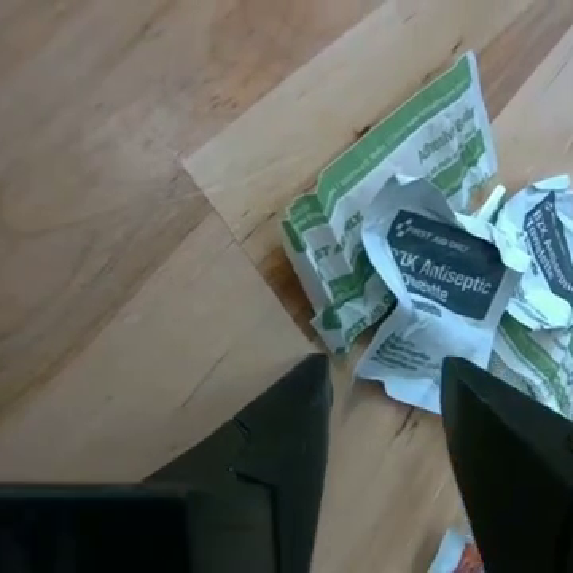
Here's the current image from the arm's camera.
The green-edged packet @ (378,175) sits 44 mm from the gripper's fingertips.
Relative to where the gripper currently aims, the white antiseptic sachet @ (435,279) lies 14 mm right and 17 mm up.
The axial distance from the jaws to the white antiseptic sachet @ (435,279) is 18 mm.
